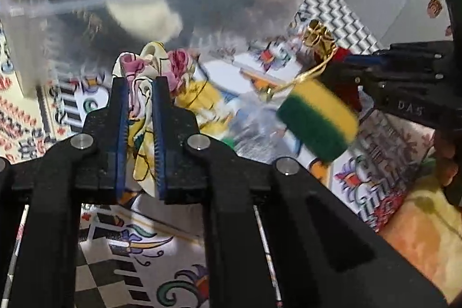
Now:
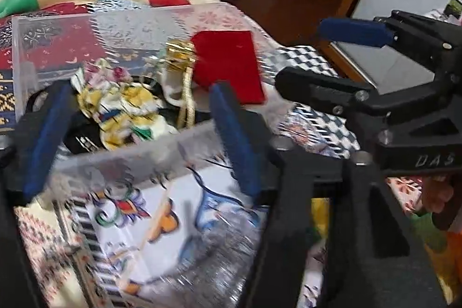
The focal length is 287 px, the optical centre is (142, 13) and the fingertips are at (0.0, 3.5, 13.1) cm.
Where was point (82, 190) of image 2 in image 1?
[71, 75]
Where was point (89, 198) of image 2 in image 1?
[78, 85]
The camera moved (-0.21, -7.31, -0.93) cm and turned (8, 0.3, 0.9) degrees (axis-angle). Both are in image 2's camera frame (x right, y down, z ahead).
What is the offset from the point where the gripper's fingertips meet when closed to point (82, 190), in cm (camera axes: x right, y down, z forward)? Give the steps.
Same point in image 1: (71, 75)
Lens distortion: too large to triangulate
Depth by eye ≈ 18.9 cm
Right of the camera ≈ -4.6 cm
Down from the camera ≈ 13.7 cm
From the fingertips = (right, down, depth) - fingertips = (-4.6, 13.7, 18.9) - (0.0, 3.5, 13.1) = (-4.6, 10.2, 5.8) cm
Would the fingertips close on that exact spot? no
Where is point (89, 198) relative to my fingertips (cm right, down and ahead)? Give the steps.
Same point in image 1: (78, 85)
Lens distortion: too large to triangulate
Depth by eye ≈ 19.6 cm
Right of the camera ≈ -4.3 cm
Down from the camera ≈ 15.1 cm
From the fingertips = (right, down, depth) - fingertips = (-4.3, 15.1, 19.6) - (0.0, 3.5, 13.1) = (-4.3, 11.6, 6.5) cm
Would the fingertips close on that exact spot? no
